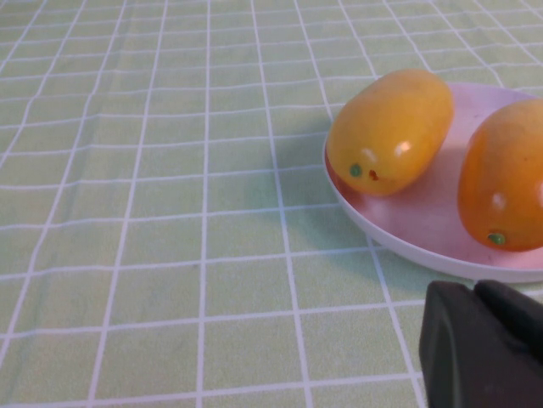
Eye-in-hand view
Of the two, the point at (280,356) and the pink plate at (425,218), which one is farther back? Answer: As for the point at (280,356) and the pink plate at (425,218), the farther away is the pink plate at (425,218).
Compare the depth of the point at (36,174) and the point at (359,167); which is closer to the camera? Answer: Between the point at (36,174) and the point at (359,167), the one more in the foreground is the point at (359,167).
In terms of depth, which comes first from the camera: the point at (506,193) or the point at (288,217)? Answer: Depth-wise, of the point at (506,193) and the point at (288,217), the nearer is the point at (506,193).
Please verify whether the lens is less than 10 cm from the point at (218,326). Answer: No.
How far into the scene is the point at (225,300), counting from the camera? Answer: The distance from the camera to the point at (225,300) is 26.6 cm.
